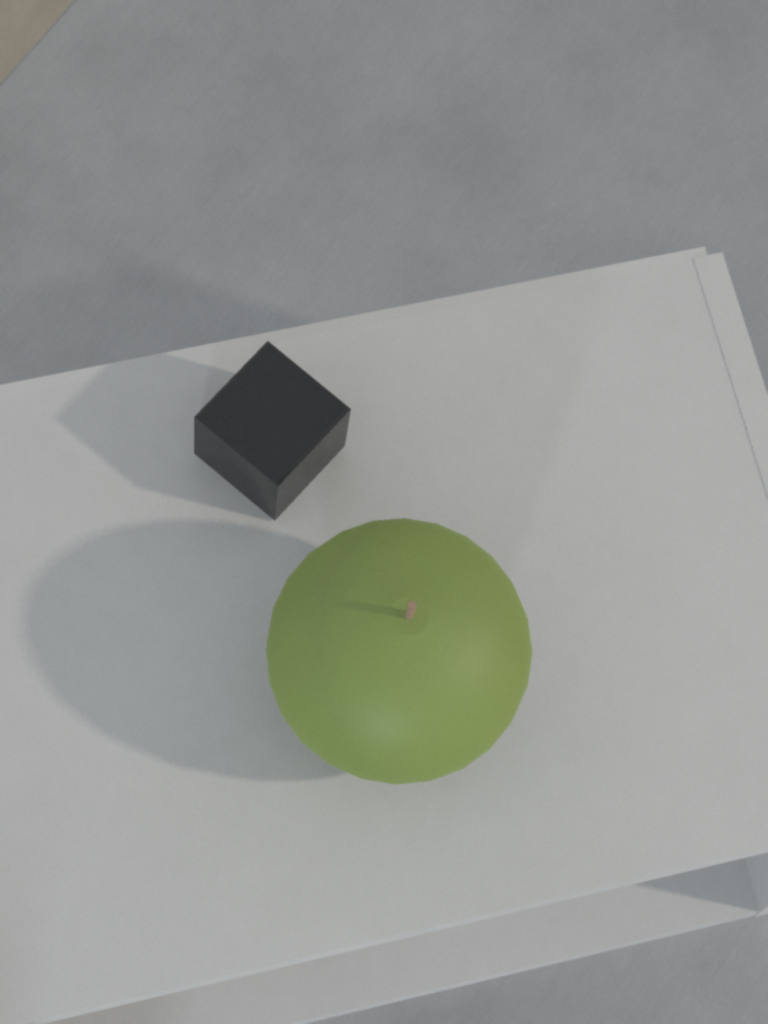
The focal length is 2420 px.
From the viewpoint of this photo, the point at (175, 758) is seven hundred forty-six millimetres away.
From the viewpoint of this photo, the point at (302, 990) is eight hundred eighty millimetres away.
From the viewpoint of this photo, the block near (271, 430) is seven hundred forty-eight millimetres away.
From the viewpoint of this photo, the point at (371, 967) is eight hundred eighty-four millimetres away.
From the viewpoint of this photo, the point at (4, 46) is one thousand four hundred forty-four millimetres away.
